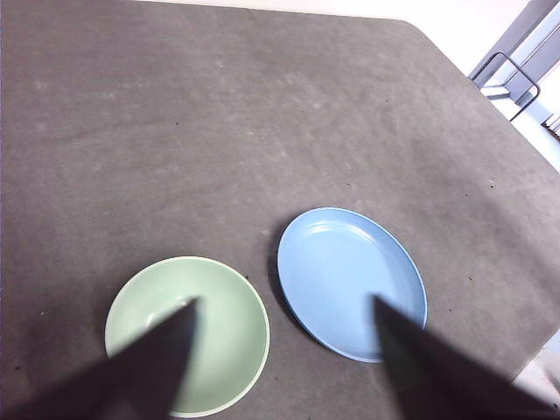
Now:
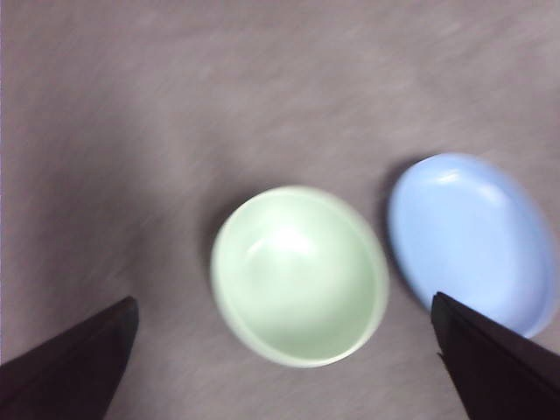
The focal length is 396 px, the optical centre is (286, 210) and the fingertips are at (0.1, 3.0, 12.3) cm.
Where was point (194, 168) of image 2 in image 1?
[89, 255]
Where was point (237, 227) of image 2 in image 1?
[131, 298]
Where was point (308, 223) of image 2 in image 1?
[202, 285]
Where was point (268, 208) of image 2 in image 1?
[161, 276]
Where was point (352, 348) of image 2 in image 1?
[246, 389]
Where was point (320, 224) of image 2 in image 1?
[213, 284]
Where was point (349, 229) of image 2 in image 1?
[238, 284]
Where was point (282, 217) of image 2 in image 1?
[176, 283]
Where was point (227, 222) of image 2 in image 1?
[118, 295]
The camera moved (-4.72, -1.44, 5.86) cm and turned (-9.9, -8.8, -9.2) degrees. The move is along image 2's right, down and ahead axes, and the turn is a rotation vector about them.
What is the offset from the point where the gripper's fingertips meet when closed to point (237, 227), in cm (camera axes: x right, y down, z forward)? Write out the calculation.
Match in image 1: (131, 298)
Lens distortion: small
With the camera's turn undone = (131, 298) rotated by (9.9, 8.8, 9.2) degrees = (194, 207)
Parallax in x = 194 - 237 = -43 px
Pixels from centre = 194 - 286 = -92 px
Depth = (focal length · move right - pixels from centre · move ahead) / parallax = (396 · (-4.72) - (-92) · 5.86) / (-43) = (-1869.12 - (-539.12)) / (-43) = -1330 / (-43) = 30.9 cm
Right of the camera = (x - centre x) · depth / focal length = (237 - 286) · 30.9 / 396 = -3.8 cm
Down from the camera = (y - centre y) · depth / focal length = (227 - 210) · 30.9 / 396 = 1.3 cm
Offset = (right, down, depth) - fingertips = (-3.8, 1.3, 30.9) - (0.1, 3.0, 12.3) = (-3.9, -1.7, 18.6) cm
Between the fingers? no
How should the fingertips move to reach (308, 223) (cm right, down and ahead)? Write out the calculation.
Match in image 1: (202, 285)
Lens distortion: small
With the camera's turn undone = (202, 285) rotated by (9.9, 8.8, 9.2) degrees = (260, 206)
Parallax in x = 260 - 308 = -48 px
Pixels from centre = 260 - 286 = -26 px
Depth = (focal length · move right - pixels from centre · move ahead) / parallax = (396 · (-4.72) - (-26) · 5.86) / (-48) = (-1869.12 - (-152.36)) / (-48) = -1716.76 / (-48) = 35.8 cm
Right of the camera = (x - centre x) · depth / focal length = (308 - 286) · 35.8 / 396 = 2.0 cm
Down from the camera = (y - centre y) · depth / focal length = (223 - 210) · 35.8 / 396 = 1.2 cm
Offset = (right, down, depth) - fingertips = (2.0, 1.2, 35.8) - (0.1, 3.0, 12.3) = (1.9, -1.8, 23.5) cm
Between the fingers? no
